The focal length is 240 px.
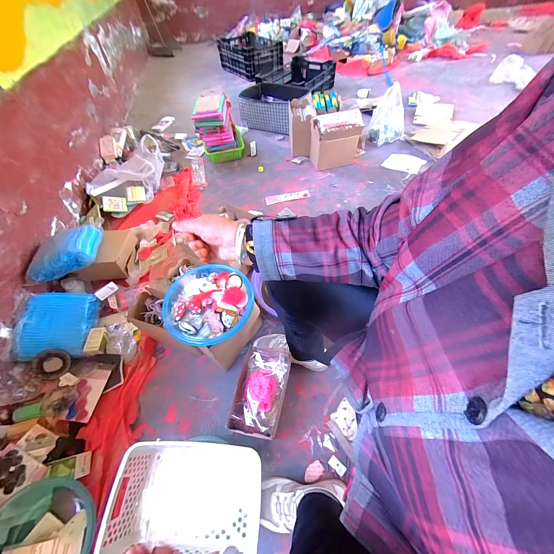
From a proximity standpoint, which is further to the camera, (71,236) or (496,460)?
(71,236)

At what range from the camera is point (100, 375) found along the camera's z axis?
745mm

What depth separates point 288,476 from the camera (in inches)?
23.80

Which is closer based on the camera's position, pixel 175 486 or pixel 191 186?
pixel 175 486

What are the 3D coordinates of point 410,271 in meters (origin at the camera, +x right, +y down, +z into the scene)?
(0.135, -0.006, 0.239)

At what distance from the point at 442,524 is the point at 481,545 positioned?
0.088 feet

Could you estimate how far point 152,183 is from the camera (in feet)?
4.346

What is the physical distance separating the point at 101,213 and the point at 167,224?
346 mm

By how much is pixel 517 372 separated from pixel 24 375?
109.5cm

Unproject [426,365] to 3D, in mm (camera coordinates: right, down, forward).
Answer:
(127, 75, 200)

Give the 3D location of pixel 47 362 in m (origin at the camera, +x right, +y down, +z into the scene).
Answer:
(-0.710, 0.263, 0.728)

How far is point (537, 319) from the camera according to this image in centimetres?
11.8

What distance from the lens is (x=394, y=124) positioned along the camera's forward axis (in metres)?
1.513

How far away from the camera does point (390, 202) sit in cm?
31.3

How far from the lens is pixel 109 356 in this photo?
801 millimetres

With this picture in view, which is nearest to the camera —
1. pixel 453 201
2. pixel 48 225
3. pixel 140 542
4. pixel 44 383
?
pixel 453 201

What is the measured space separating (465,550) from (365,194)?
4.239 feet

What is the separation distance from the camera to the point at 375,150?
1.488 metres

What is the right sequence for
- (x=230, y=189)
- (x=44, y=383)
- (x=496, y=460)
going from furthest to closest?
(x=230, y=189) → (x=44, y=383) → (x=496, y=460)

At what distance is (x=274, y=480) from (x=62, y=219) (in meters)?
1.331

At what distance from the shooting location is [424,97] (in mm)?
1848

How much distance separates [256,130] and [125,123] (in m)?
1.260

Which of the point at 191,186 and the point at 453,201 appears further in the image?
the point at 191,186
